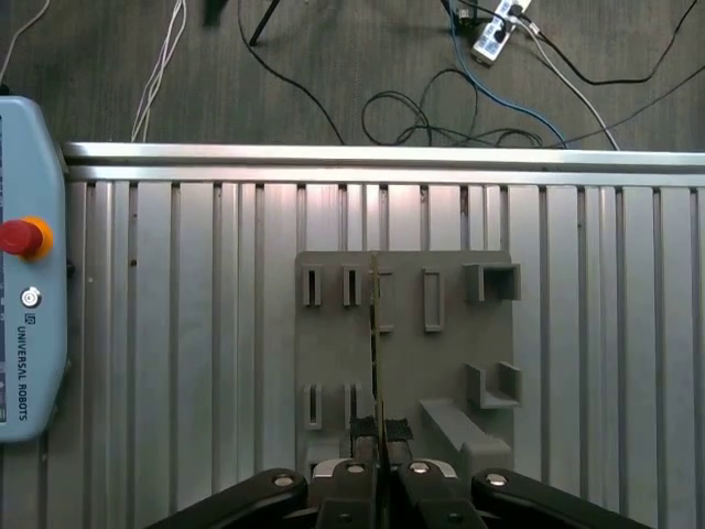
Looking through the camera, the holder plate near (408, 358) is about 412 mm away.
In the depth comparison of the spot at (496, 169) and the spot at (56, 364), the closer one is the spot at (56, 364).
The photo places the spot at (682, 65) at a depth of 1343 mm.
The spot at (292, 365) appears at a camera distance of 412 mm.
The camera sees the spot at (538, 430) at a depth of 423 mm.
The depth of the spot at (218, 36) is 1250 mm.
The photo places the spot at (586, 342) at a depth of 429 mm.
